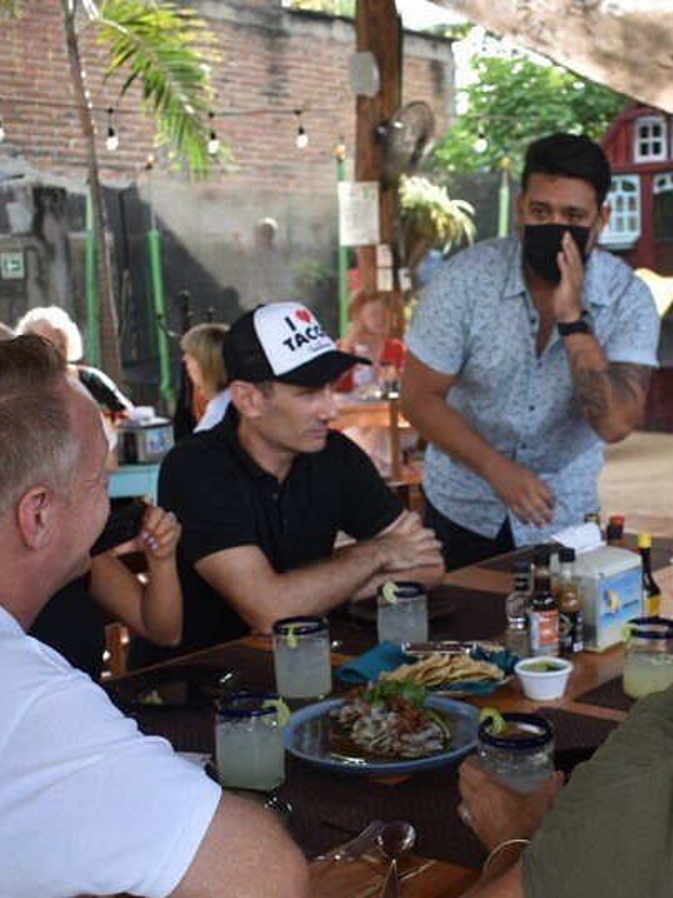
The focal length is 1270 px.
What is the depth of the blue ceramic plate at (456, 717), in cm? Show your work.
Opposite edges: (284, 740), (477, 735)
Physical size ≈ 31.0 cm
Apparent size = √((477 - 284)² + (740 - 735)²) = 193 px
Distance from the camera = focal length · physical size / apparent size = 1270 · 31.0 / 193 = 204.0 cm
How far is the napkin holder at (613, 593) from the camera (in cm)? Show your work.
Opposite edges: (605, 545), (615, 646)
Physical size ≈ 20.8 cm
Apparent size = √((615 - 605)² + (646 - 545)²) = 101 px
Distance from the camera = focal length · physical size / apparent size = 1270 · 20.8 / 101 = 261.5 cm
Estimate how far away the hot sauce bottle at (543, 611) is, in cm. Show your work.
Opposite edges: (543, 554), (543, 656)
Physical size ≈ 20.1 cm
Apparent size = 656 - 554 = 102 px
Distance from the camera = focal length · physical size / apparent size = 1270 · 20.1 / 102 = 250.3 cm
